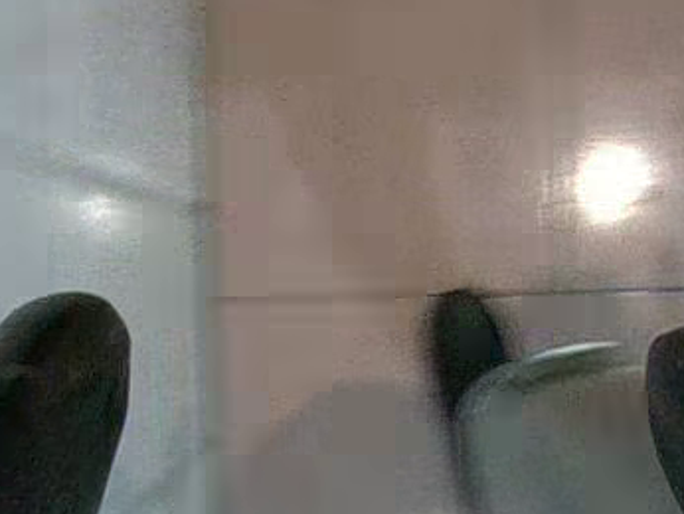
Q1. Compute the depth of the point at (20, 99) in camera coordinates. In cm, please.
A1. around 34 centimetres

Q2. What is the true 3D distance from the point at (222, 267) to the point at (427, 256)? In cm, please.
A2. around 17 centimetres

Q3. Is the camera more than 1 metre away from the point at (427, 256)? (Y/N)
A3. N

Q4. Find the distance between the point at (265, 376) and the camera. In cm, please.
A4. around 65 centimetres

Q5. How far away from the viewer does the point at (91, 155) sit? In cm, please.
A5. around 43 centimetres

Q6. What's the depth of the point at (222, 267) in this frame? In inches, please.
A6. around 26 inches

